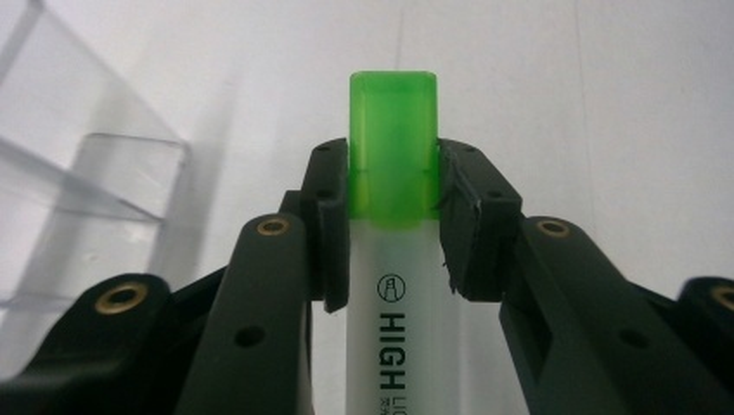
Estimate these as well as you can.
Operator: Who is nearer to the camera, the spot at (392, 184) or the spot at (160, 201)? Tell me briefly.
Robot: It's the spot at (392, 184).
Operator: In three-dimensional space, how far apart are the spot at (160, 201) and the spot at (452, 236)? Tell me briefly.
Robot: roughly 153 millimeters
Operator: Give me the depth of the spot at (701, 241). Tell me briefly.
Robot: 157 millimeters from the camera.
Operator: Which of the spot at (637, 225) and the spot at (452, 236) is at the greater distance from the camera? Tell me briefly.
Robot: The spot at (637, 225) is further away.
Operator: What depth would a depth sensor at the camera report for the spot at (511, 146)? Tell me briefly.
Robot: About 177 millimeters.
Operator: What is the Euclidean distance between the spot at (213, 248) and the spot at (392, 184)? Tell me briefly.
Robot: I'd say 113 millimeters.
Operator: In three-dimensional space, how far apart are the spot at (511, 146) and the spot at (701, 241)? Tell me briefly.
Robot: The distance is about 87 millimeters.
